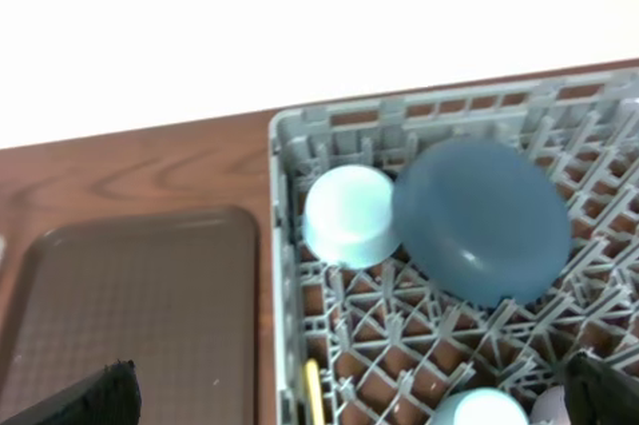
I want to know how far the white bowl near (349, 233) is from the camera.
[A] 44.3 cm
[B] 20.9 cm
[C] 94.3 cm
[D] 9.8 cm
[A]
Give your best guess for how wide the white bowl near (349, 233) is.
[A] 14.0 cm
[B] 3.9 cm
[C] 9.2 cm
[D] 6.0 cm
[C]
